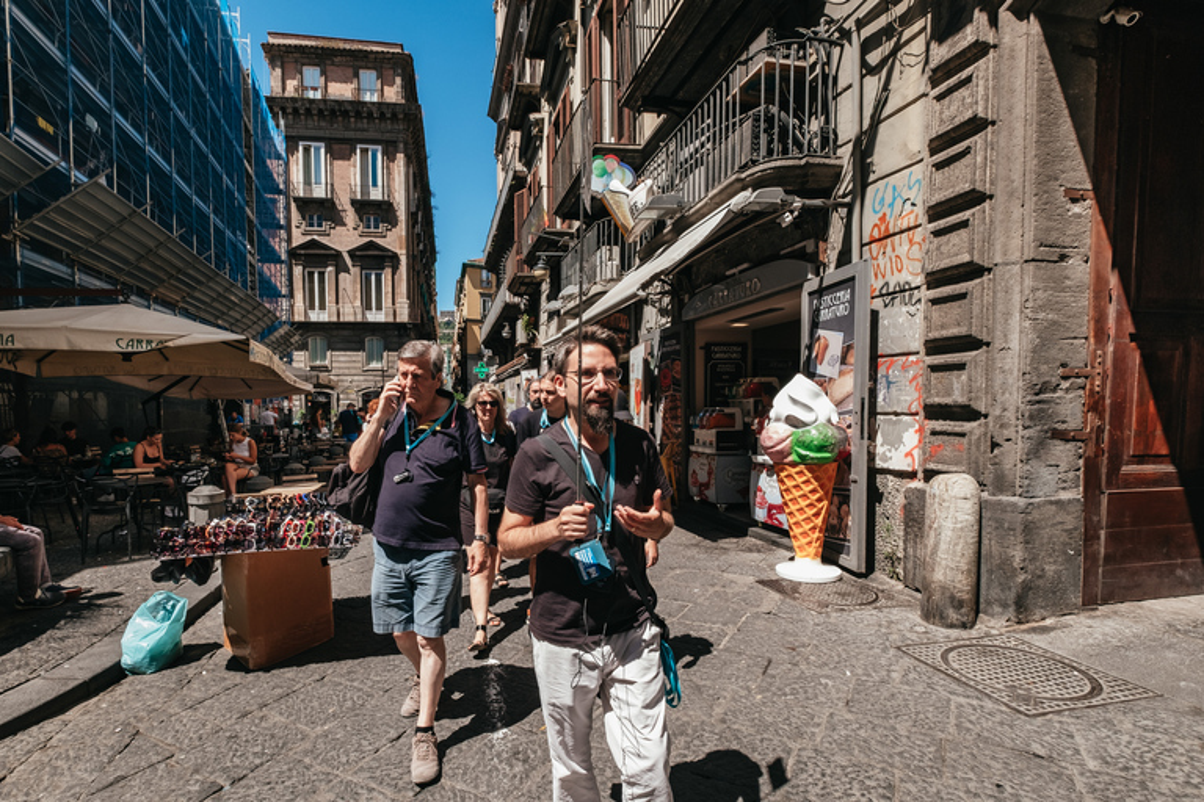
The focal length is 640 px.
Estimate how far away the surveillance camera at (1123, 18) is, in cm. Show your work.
Opposite edges: (1102, 15), (1138, 20)
True size ~ 23.4 cm
Apparent size = sqrt((1138 - 1102)**2 + (20 - 15)**2) = 36 px
Distance from the camera = focal length * true size / apparent size = 640 * 23.4 / 36 = 416.0 cm
